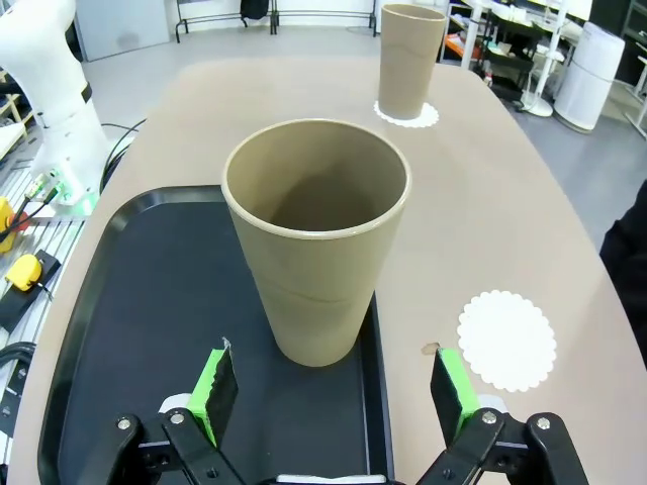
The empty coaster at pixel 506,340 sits 0.283 m from the camera.
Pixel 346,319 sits 0.206 m from the camera.
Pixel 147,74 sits 2.577 m from the camera.
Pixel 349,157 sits 0.195 m from the camera.
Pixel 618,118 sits 2.605 m from the camera.
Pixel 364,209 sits 0.212 m from the camera.
